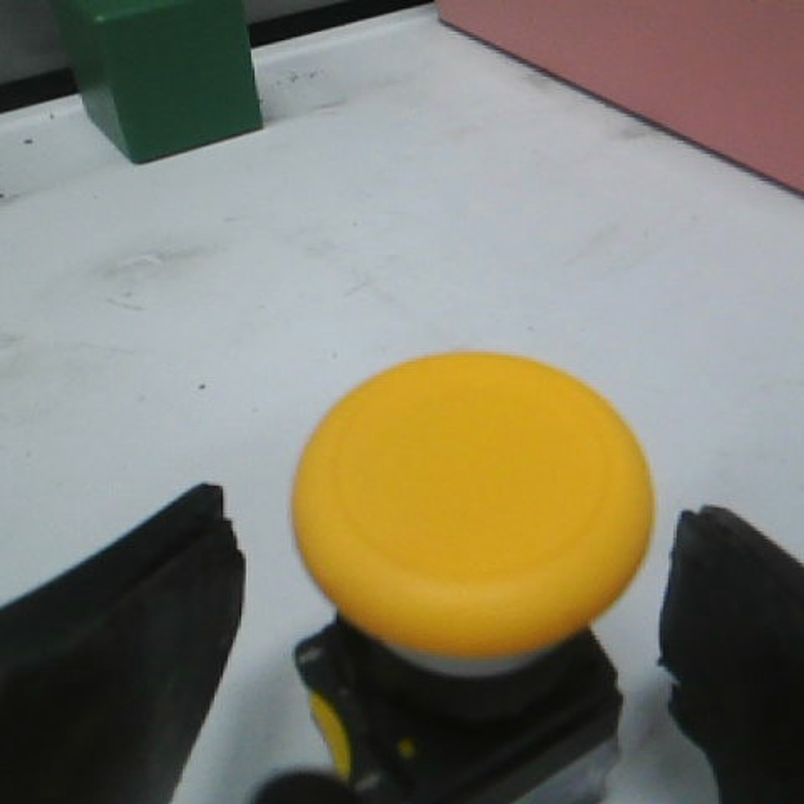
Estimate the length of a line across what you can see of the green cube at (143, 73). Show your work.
Physical size: about 6.0 cm
Edges: (79, 84), (249, 56)
Apparent size = sqrt((249 - 79)^2 + (84 - 56)^2) = 172 px
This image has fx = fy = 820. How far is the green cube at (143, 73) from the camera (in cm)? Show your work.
Distance = focal length * physical size / apparent size = 820 * 6.0 / 172 = 28.6 cm
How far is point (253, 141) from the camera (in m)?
0.297
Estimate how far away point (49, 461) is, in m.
0.183
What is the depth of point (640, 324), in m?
0.223
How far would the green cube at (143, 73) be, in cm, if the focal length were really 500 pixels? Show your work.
Distance = focal length * physical size / apparent size = 500 * 6.0 / 172 = 17.4 cm
